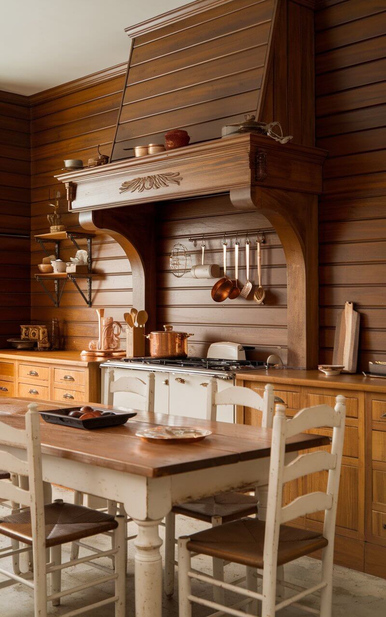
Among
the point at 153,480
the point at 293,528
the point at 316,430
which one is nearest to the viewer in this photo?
the point at 153,480

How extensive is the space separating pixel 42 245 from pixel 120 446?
12.3 feet

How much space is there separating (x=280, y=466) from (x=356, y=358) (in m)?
1.72

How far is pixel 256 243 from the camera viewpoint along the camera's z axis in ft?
13.7

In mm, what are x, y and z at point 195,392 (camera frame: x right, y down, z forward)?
(12, 474, 3854)

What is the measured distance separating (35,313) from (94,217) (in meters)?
1.81

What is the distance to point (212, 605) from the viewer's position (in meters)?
2.11

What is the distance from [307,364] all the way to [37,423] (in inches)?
77.9

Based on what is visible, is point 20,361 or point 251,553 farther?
point 20,361

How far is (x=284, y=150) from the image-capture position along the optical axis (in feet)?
11.6

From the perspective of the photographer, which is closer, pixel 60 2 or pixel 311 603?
pixel 311 603

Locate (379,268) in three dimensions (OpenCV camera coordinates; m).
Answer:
(0.98, -0.21, 3.58)

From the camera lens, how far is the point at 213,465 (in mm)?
2043

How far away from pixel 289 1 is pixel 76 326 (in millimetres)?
2978

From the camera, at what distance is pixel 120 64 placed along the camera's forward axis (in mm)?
5113

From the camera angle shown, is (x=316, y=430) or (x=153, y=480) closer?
(x=153, y=480)

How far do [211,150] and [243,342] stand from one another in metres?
1.26

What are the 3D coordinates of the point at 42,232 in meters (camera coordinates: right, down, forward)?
(-1.30, -0.66, 5.91)

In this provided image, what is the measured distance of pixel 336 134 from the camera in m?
3.78

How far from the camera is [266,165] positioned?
3459 millimetres

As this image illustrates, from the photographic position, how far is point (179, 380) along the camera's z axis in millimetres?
3922

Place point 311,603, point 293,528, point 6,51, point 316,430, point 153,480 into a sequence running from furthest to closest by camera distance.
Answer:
point 6,51
point 316,430
point 311,603
point 293,528
point 153,480

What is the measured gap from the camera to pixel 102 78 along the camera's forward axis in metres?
5.30
